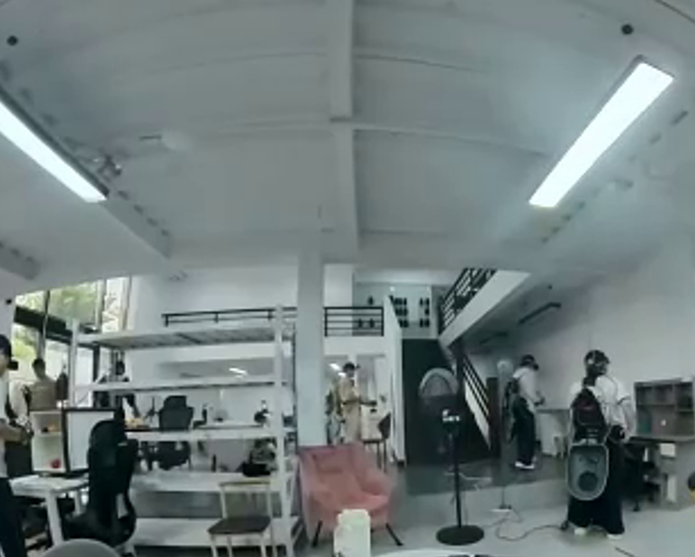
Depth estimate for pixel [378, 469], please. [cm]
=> about 266.6 cm
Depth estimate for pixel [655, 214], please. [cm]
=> about 247.3 cm
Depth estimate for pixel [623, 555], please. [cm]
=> about 129.6 cm
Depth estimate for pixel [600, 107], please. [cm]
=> about 134.2 cm
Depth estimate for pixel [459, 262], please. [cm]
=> about 345.8 cm
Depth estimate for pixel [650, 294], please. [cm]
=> about 287.9 cm
